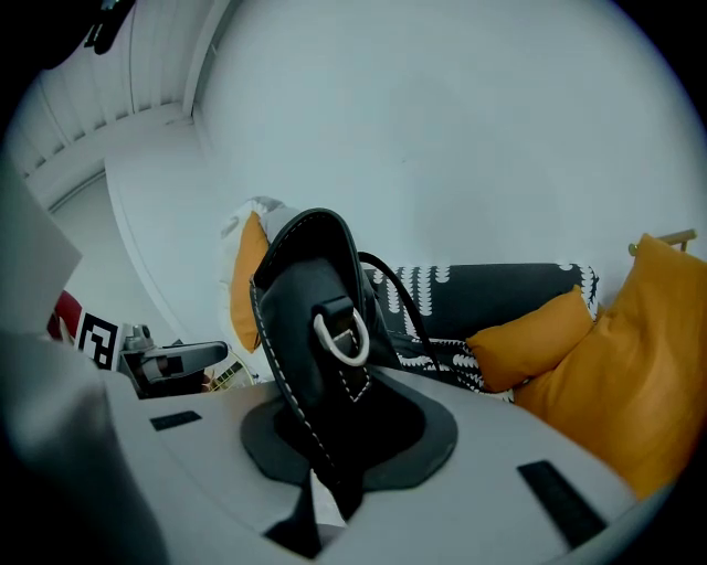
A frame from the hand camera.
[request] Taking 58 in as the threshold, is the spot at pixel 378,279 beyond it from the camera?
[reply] no
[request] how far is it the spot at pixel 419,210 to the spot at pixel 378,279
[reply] Roughly 309 mm.
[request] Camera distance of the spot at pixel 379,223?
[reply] Close to 588 mm.
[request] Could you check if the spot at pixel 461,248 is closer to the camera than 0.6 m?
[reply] yes
